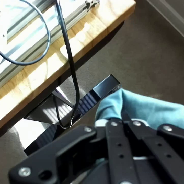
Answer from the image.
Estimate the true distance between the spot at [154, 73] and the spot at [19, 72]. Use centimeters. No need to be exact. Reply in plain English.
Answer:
Straight-line distance, the spot at [154, 73] to the spot at [19, 72]: 88 cm.
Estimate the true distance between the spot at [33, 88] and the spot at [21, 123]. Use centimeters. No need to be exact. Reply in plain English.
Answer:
Straight-line distance, the spot at [33, 88] to the spot at [21, 123]: 84 cm.
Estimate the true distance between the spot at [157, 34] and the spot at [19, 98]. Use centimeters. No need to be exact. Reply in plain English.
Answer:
Straight-line distance, the spot at [157, 34] to the spot at [19, 98]: 101 cm.
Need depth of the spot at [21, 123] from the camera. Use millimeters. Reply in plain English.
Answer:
From the lens, the spot at [21, 123] is about 1114 mm away.
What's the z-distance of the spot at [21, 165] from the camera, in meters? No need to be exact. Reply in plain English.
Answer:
The distance between the lens and the spot at [21, 165] is 0.09 m.
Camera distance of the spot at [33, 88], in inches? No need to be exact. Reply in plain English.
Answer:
In camera coordinates, the spot at [33, 88] has a depth of 14 in.
